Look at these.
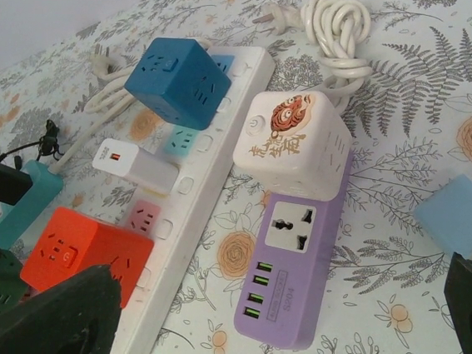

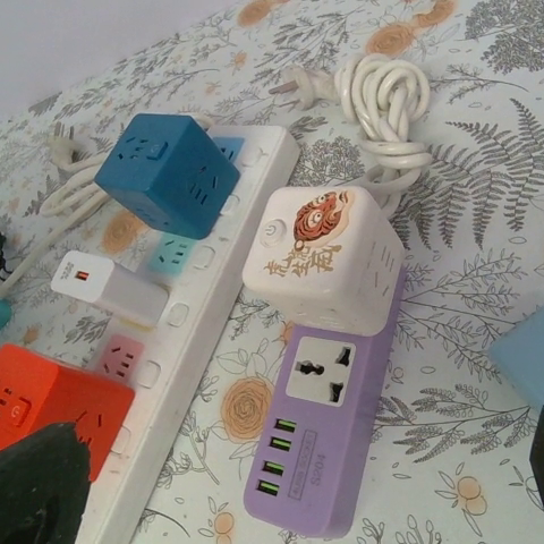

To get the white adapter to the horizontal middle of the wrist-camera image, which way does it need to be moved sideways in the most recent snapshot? right
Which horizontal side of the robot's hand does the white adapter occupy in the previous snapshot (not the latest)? left
